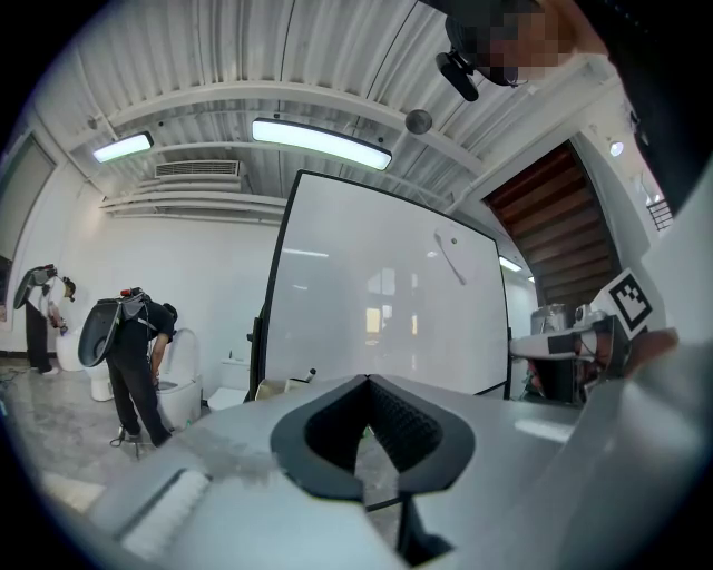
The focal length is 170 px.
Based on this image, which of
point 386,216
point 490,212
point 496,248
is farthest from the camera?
point 490,212

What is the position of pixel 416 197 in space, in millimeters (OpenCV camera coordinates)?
(718, -1154, 1943)

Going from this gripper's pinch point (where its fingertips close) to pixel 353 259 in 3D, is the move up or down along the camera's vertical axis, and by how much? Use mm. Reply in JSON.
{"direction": "up", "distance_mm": 148}

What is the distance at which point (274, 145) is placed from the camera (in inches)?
47.64

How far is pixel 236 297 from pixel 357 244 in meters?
2.07

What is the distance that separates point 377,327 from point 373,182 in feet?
6.25

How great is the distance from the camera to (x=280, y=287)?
1.544ft

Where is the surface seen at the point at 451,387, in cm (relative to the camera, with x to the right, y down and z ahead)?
(38.3, 42.1, 59.0)

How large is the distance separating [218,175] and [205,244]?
978 mm

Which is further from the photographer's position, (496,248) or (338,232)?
(496,248)

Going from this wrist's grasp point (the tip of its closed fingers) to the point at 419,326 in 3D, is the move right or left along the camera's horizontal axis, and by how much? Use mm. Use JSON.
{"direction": "right", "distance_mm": 213}

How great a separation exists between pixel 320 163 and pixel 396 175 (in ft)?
2.83

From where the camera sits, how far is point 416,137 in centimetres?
111.7

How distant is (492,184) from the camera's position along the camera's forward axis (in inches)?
54.28

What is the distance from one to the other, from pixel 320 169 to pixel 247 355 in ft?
7.95

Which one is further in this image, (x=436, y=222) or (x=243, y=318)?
(x=243, y=318)

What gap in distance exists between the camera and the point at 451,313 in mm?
662

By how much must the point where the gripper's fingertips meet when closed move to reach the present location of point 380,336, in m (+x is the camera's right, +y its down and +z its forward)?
(0.060, 0.110, 0.430)

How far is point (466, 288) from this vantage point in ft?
2.37

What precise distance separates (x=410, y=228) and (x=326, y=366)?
62.0 cm

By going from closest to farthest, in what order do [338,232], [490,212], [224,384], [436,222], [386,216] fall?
[338,232]
[386,216]
[436,222]
[224,384]
[490,212]

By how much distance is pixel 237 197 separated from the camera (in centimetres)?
164.0

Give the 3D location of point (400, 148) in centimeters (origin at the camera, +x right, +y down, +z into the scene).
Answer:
(35.6, -122.5, 120.9)

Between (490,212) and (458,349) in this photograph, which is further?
(490,212)

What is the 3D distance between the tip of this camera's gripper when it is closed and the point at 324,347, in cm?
40.6

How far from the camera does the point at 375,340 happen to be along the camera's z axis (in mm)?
533

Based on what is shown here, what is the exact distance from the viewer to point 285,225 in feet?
1.69
